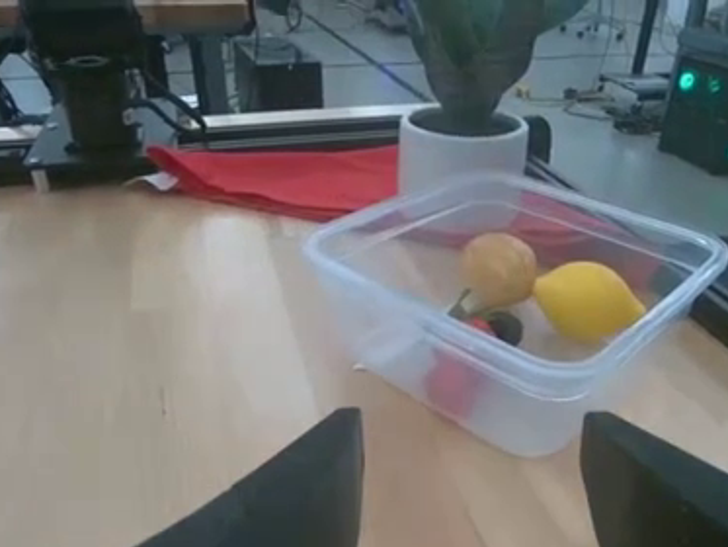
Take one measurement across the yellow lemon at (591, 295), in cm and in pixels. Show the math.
Real span ≈ 4.7 cm
Endpoints: (552, 325), (619, 275)
Apparent span = √((619 − 552)² + (325 − 275)²) = 84 px
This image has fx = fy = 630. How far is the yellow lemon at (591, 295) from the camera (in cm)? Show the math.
Distance = focal length × real span ÷ apparent span = 630 × 4.7 ÷ 84 = 35.2 cm
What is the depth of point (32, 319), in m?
0.382
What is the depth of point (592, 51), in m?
4.404
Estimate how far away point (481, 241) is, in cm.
39.0
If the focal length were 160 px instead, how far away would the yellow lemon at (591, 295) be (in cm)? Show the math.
Distance = focal length × real span ÷ apparent span = 160 × 4.7 ÷ 84 = 9.0 cm
